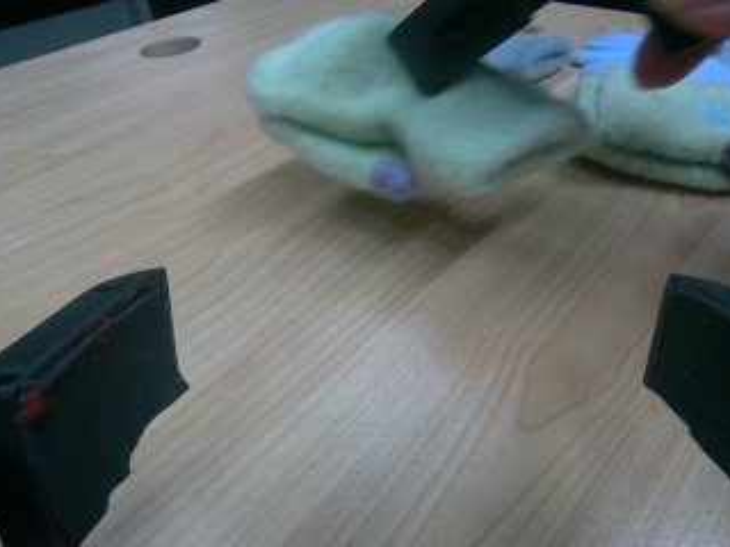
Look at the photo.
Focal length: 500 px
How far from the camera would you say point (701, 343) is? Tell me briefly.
About 7.6 cm.
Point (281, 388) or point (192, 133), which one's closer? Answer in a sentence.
That's point (281, 388).
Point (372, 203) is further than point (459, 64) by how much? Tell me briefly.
About 6.1 cm further away.
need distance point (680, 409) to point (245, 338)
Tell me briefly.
About 12.5 cm, straight-line.
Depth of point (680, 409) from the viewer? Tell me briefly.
About 8.2 cm.
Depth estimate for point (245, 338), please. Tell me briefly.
Close to 16.5 cm.
